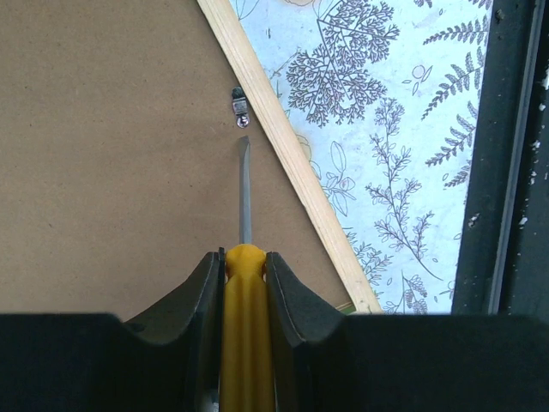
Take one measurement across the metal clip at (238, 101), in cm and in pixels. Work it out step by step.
Real span ≈ 2.3 cm
Edges: (237, 87), (242, 127)
Span in the image = √((242 - 237)² + (127 - 87)²) = 40 px
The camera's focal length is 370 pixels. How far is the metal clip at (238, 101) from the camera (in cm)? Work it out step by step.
Distance = focal length · real span / span in the image = 370 · 2.3 / 40 = 21.3 cm
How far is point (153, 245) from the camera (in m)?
0.246
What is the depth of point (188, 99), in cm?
21.9
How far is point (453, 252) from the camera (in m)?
0.250
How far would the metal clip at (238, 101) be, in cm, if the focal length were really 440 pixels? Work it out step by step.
Distance = focal length · real span / span in the image = 440 · 2.3 / 40 = 25.3 cm
